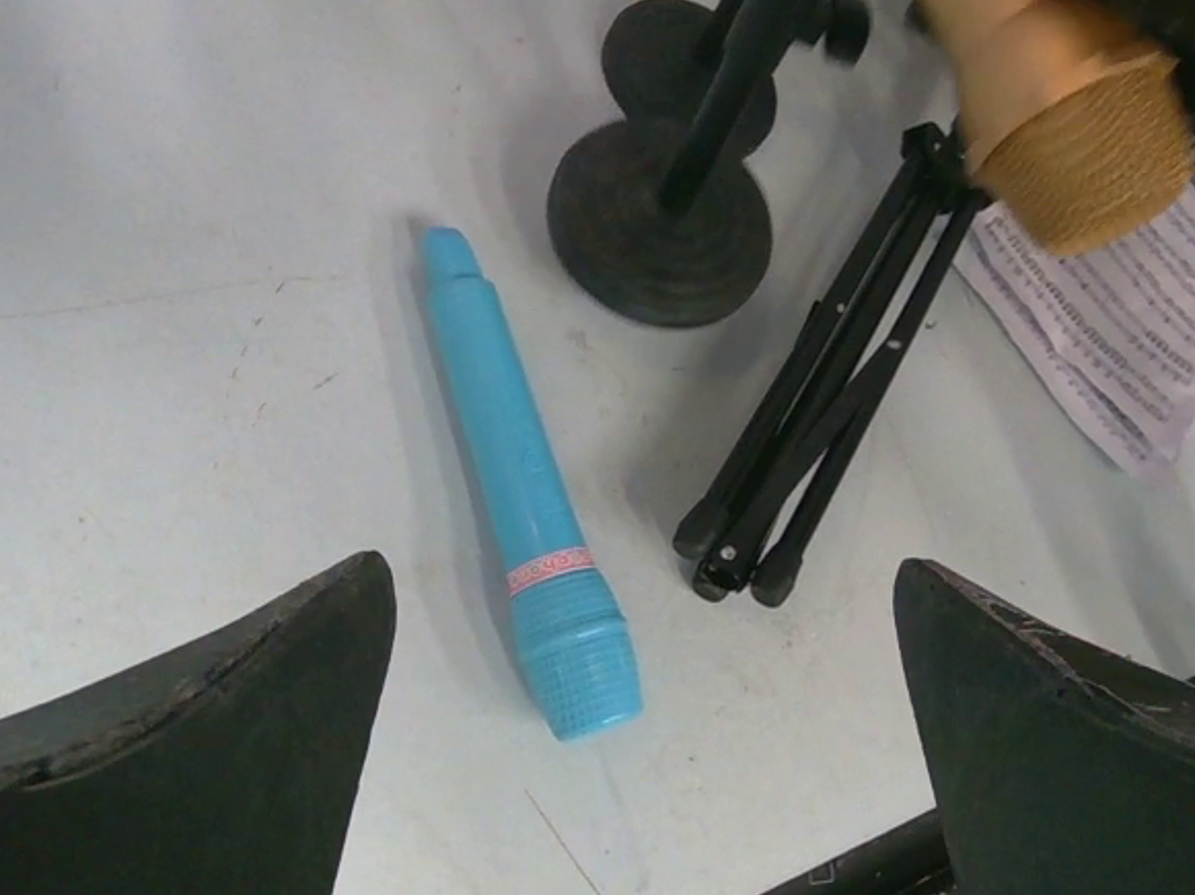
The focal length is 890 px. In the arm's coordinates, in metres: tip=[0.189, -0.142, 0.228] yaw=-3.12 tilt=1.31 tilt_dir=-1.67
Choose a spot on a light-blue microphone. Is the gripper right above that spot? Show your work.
Light-blue microphone: pixel (529, 511)
Spot straight below the gripper: (409, 730)
Gap right in the picture ≈ 0.034 m
Gap up in the picture ≈ 0.083 m
Picture right, in the arm's axes = (cos(yaw), sin(yaw)) = (cos(-3.12), sin(-3.12)) = (-1.000, -0.022)
Picture up, in the arm's axes = (-sin(yaw), cos(yaw)) = (0.022, -1.000)
Move = gap right × picture right + gap up × picture up = 0.034 × (-1.000, -0.022) + 0.083 × (0.022, -1.000) = (-0.032, -0.084) m
New position = tip + move = (0.189, -0.142) + (-0.032, -0.084) = (0.157, -0.226) m
Distance to move = √((-0.032)² + (-0.084)²) = 0.090 m
Lined up (within 0.02 m)? 0.090 ≥ 0.02, so no
